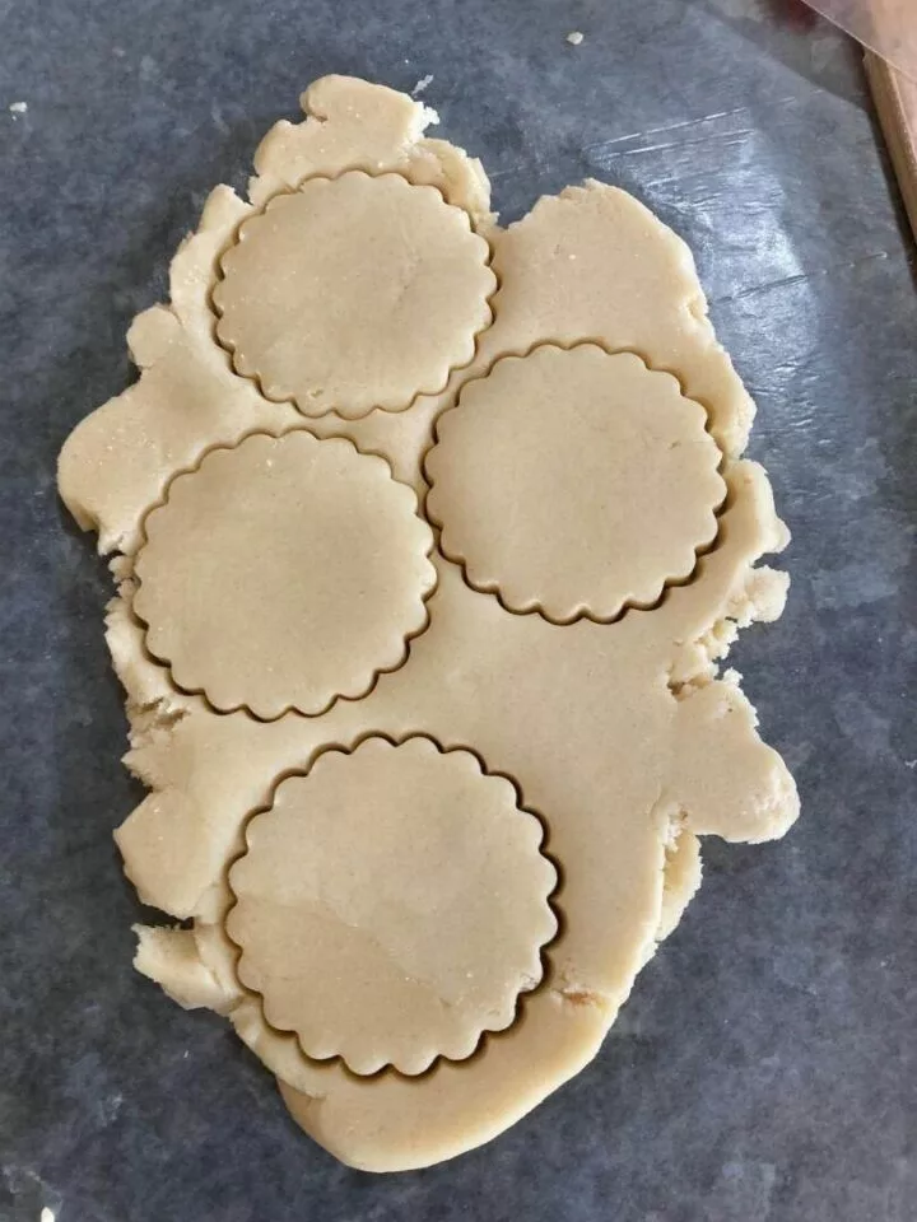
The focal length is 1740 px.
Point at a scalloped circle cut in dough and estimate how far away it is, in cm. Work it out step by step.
Location: (380, 898)
Opposite edges: (324, 1058), (459, 752)
Span in pixels = √((459 - 324)² + (1058 - 752)²) = 334 px
Actual span ≈ 7.4 cm
Distance = focal length · actual span / span in pixels = 1740 · 7.4 / 334 = 38.6 cm
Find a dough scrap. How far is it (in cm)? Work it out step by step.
Location: (473, 658)
Opposite edges: (412, 101), (480, 1139)
Span in pixels = √((480 - 412)² + (1139 - 101)²) = 1040 px
Actual span ≈ 24.0 cm
Distance = focal length · actual span / span in pixels = 1740 · 24.0 / 1040 = 40.2 cm
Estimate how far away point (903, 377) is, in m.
0.453
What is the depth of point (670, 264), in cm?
42.8
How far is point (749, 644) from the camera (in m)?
0.431
